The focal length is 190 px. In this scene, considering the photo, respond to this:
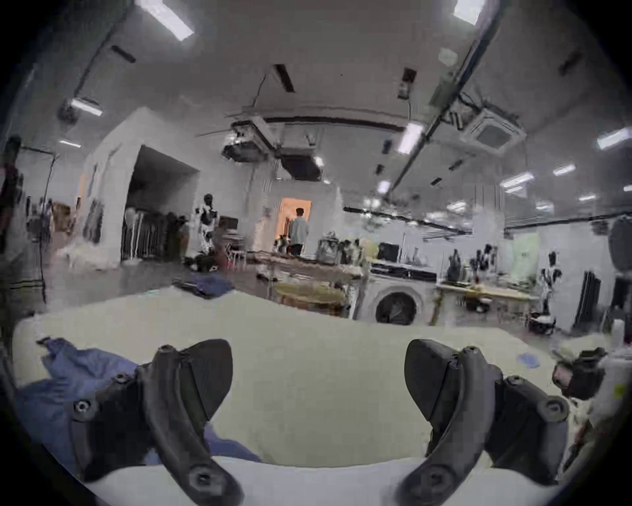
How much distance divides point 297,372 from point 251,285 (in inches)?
120.84

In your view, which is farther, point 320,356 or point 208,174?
point 208,174

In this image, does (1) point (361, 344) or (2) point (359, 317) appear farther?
(2) point (359, 317)

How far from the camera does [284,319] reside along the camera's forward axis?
0.780m

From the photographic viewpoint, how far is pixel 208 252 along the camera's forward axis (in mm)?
3343

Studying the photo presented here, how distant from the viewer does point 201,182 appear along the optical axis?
417.7cm

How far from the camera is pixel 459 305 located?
3.614 meters

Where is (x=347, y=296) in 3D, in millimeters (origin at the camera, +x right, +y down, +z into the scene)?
(298, 414, 1758)

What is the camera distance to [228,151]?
4.985 metres

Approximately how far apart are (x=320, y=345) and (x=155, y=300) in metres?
0.694

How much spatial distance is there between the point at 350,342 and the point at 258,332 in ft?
1.126

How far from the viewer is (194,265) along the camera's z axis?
10.222ft

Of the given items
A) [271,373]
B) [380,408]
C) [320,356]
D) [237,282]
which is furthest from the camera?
[237,282]

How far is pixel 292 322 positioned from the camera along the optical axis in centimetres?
76.5

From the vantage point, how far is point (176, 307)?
58.8cm

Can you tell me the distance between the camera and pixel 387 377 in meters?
0.451

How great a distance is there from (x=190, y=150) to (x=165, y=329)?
16.275 ft

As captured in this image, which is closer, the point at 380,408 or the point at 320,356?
the point at 380,408

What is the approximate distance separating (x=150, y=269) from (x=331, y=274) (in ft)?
11.082

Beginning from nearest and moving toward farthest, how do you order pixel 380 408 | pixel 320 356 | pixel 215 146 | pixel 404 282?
pixel 380 408 → pixel 320 356 → pixel 404 282 → pixel 215 146

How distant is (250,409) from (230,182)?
6.262m

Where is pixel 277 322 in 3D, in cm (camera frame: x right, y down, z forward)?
(-15.9, 28.5, 73.4)

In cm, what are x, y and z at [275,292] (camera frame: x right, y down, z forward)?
(-38.9, 37.4, 174.3)
